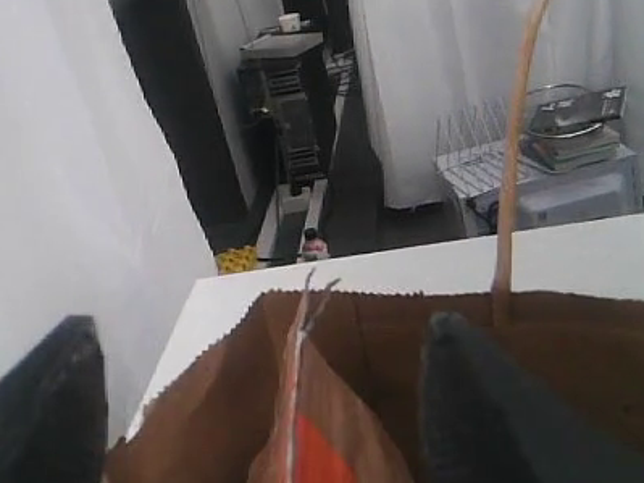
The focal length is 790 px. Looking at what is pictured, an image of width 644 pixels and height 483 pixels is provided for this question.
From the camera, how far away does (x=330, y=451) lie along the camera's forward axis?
0.17 m

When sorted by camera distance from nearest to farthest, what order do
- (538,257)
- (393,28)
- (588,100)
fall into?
(538,257) < (588,100) < (393,28)

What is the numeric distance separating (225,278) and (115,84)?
238 millimetres

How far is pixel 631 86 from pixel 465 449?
2026 millimetres

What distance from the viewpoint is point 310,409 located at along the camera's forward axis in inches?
6.82

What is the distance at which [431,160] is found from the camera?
7.328 feet

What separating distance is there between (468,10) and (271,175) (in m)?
0.85

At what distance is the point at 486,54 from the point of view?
6.775ft

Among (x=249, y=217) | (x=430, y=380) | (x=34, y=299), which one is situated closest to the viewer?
(x=430, y=380)

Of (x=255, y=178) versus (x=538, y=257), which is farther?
(x=255, y=178)

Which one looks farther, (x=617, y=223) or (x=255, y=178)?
(x=255, y=178)

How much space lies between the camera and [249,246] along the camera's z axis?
2202 mm

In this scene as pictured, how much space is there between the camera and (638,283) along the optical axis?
2.036ft

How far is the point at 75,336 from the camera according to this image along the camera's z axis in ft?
0.36

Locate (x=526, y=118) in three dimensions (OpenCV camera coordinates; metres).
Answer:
(0.503, -0.304, 1.995)

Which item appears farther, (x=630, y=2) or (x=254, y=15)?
(x=254, y=15)

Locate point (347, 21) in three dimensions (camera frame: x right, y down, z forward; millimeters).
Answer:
(75, -620, 2213)

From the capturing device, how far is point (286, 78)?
2.40m

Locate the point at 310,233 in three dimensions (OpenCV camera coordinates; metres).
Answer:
(-0.031, -0.022, 2.193)

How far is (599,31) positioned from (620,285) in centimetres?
148.2

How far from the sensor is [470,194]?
6.327 feet

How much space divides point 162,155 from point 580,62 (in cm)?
142.6

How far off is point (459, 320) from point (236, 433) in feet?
0.41
